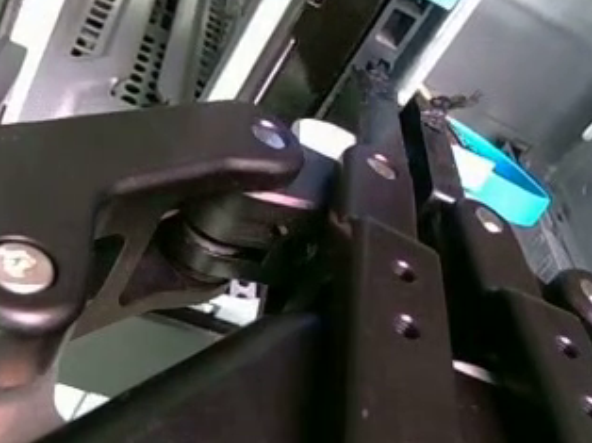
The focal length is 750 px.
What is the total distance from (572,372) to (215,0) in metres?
0.216

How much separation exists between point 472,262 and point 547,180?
0.879 ft

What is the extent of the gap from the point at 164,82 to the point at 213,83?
59 mm

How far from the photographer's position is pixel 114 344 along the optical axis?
0.182 meters

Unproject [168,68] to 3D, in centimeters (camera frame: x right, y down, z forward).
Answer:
(-3.8, -4.6, 22.4)

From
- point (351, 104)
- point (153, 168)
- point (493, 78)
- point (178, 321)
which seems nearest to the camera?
point (153, 168)

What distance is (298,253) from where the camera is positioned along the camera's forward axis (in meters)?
0.116

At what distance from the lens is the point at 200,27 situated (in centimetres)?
24.8

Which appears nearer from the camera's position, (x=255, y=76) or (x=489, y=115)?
(x=255, y=76)

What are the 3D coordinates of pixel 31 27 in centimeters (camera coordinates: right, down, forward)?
(-4.9, -3.6, 13.8)

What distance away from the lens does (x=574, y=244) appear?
320mm

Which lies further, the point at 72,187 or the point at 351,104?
the point at 351,104

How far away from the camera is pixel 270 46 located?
157 millimetres

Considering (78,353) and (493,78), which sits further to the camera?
(493,78)

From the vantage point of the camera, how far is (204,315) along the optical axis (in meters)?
0.185

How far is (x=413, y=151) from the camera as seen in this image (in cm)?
14.8

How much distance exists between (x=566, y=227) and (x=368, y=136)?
0.224m

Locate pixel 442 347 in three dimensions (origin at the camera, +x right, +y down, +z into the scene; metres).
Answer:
(0.016, 0.014, 0.084)

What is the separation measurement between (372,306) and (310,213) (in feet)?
0.099

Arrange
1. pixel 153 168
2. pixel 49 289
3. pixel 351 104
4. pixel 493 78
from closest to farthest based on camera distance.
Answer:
pixel 49 289
pixel 153 168
pixel 351 104
pixel 493 78

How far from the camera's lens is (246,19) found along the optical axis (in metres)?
0.159

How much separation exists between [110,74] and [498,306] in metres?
0.140

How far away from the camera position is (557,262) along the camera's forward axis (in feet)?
0.947
